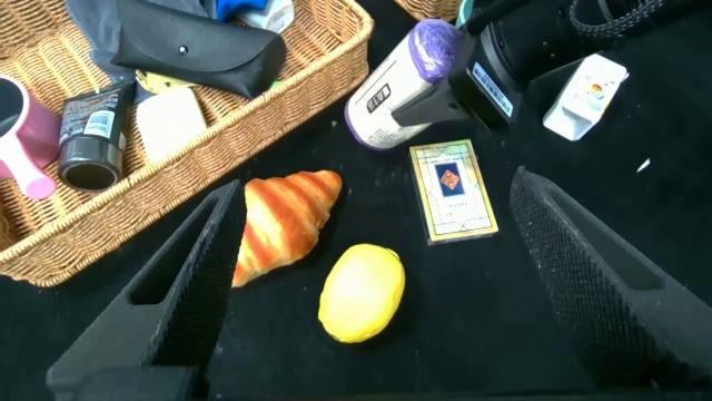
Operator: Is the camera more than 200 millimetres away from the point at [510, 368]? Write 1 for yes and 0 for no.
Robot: 1
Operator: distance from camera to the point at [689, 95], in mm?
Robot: Approximately 397 millimetres.
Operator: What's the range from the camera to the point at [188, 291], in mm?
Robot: Approximately 76 millimetres.
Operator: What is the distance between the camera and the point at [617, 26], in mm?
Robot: Approximately 179 millimetres.
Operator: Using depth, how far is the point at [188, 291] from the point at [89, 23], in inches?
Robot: Estimated: 19.6 inches.
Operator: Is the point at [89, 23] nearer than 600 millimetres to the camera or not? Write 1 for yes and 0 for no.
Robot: 1
